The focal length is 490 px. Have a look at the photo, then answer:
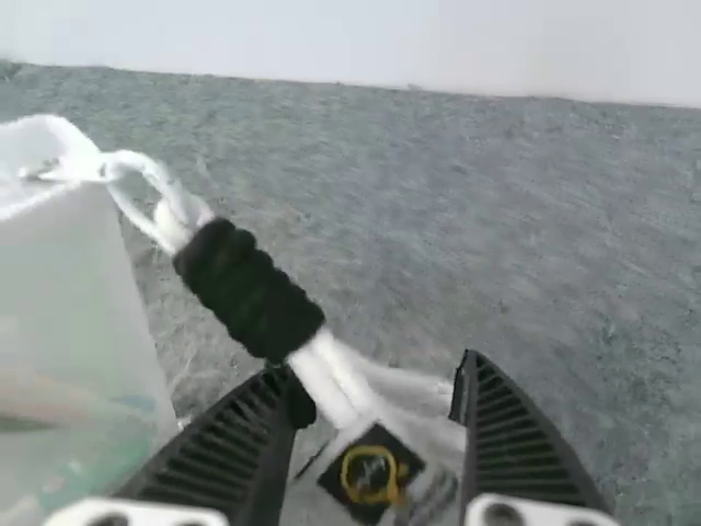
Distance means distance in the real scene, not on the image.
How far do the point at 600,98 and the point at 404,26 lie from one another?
0.183m

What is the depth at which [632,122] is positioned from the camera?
1.343 feet

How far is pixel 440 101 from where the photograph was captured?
444 mm

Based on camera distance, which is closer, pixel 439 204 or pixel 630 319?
pixel 630 319

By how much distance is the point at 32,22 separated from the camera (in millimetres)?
460

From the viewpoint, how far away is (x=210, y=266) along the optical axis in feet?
0.353

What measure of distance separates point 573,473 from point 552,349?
226 mm

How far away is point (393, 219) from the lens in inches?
14.14

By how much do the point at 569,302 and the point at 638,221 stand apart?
0.291ft

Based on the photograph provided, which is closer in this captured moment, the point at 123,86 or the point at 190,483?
the point at 190,483

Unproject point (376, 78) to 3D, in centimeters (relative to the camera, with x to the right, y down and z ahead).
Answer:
(1.4, -17.3, 46.2)

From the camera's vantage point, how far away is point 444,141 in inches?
16.05

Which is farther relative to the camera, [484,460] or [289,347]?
[289,347]

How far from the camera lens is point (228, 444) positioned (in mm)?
95

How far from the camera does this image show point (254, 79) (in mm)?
477

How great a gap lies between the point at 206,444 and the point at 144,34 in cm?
47.1

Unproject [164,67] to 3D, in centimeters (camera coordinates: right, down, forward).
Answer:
(-19.1, -19.1, 48.2)
